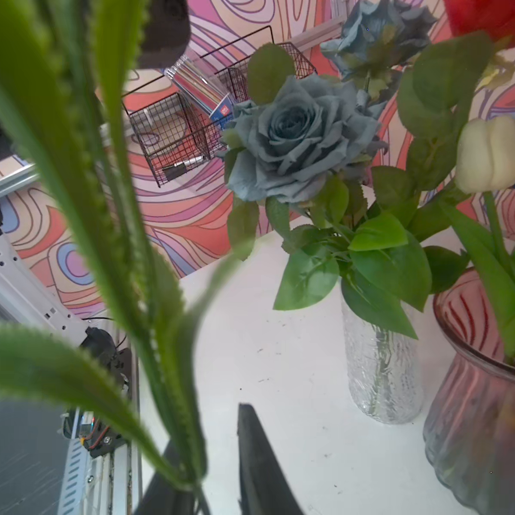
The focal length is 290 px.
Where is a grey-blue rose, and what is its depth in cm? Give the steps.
Location: (307, 136)
Endpoints: (276, 94), (319, 190)
Apparent size = sqrt((319 - 276)^2 + (190 - 94)^2) = 105 px
Actual size: about 7.2 cm
Depth = focal length * actual size / apparent size = 290 * 7.2 / 105 = 19.9 cm
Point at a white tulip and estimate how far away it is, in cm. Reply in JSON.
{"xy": [489, 145], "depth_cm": 17.8}
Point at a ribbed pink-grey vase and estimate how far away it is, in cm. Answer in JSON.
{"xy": [498, 430], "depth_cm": 22.6}
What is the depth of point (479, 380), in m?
0.21
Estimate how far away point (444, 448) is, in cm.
27.1
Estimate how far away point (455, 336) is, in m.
0.20
